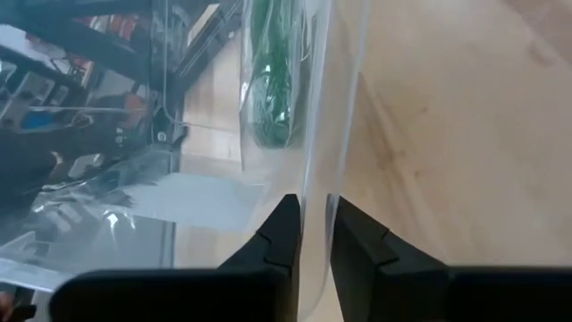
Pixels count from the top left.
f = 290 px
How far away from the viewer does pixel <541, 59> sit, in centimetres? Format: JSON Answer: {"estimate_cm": 14.8}
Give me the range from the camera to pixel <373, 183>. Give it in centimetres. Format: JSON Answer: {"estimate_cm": 19.9}
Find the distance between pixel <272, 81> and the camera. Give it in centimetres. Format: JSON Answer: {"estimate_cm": 28.0}
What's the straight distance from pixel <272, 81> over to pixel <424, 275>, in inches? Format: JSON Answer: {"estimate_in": 10.1}
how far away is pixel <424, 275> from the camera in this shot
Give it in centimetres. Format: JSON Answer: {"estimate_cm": 4.4}
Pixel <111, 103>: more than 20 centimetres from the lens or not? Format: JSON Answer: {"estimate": true}
